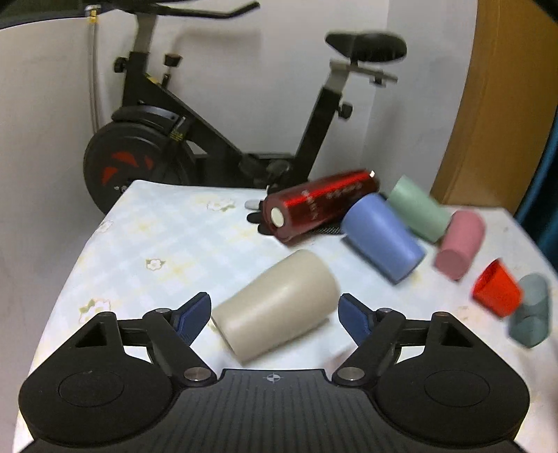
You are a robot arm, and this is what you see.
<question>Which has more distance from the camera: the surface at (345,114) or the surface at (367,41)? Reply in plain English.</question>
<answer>The surface at (345,114) is more distant.</answer>
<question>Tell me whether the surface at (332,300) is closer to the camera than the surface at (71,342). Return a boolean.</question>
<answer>false</answer>
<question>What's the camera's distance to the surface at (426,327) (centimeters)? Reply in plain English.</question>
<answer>Its depth is about 8.5cm.</answer>
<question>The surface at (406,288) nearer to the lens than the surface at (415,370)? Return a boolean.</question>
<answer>false</answer>
